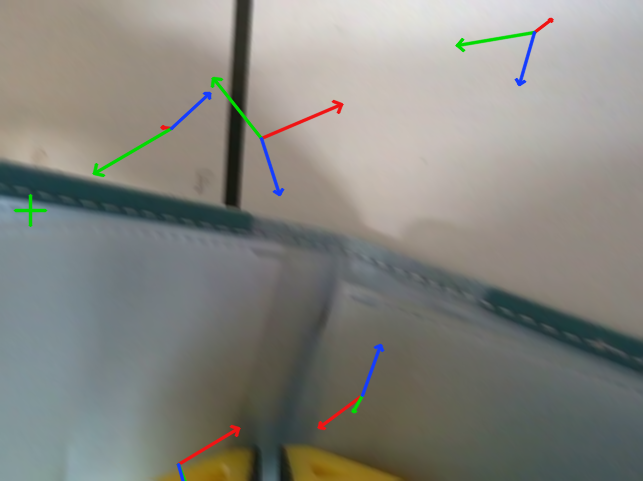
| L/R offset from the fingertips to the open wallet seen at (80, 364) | 1.1 in left. |
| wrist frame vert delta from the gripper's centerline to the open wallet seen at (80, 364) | 1.2 in up. |
